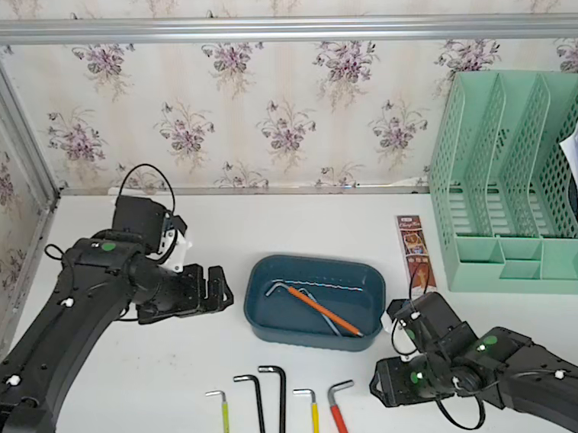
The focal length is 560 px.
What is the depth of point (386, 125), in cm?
116.3
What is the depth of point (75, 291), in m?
0.553
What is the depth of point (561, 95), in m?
1.072
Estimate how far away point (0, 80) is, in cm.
102.5
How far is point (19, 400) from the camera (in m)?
0.448
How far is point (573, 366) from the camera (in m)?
0.564
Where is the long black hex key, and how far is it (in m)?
(284, 373), 0.945 m
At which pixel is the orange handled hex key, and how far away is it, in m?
(293, 290), 1.050 m
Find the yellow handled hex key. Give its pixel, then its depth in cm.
(315, 417), 90.2 cm
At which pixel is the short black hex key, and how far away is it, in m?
(253, 378), 0.945 m
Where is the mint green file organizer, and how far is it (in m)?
(532, 186), 1.242 m
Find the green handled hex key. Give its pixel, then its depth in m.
(225, 405), 0.916 m
